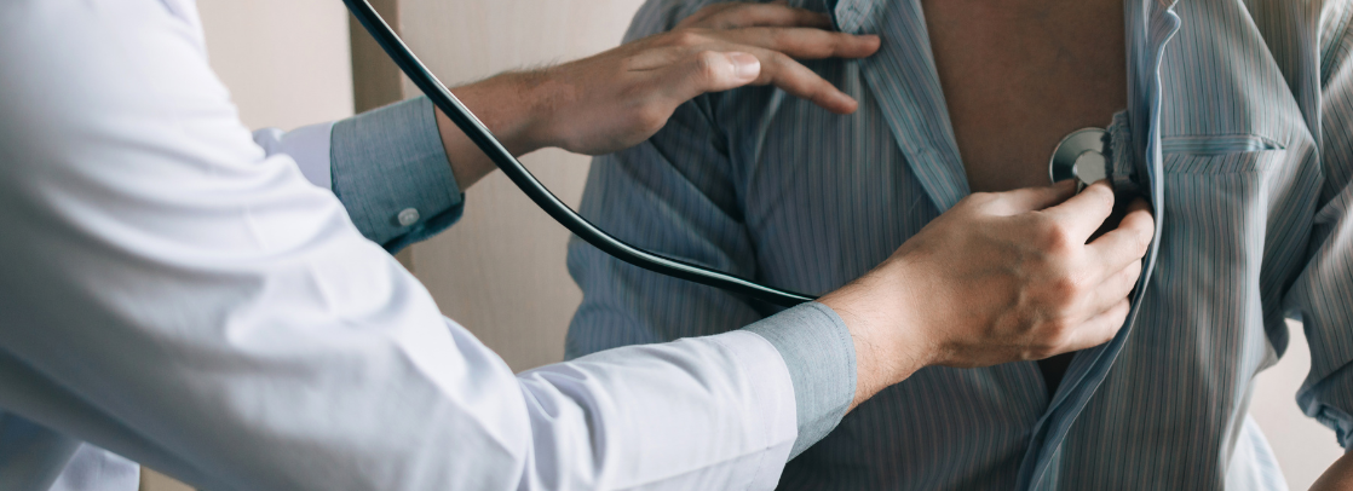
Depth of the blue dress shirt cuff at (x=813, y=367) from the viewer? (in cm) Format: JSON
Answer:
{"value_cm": 51.3}
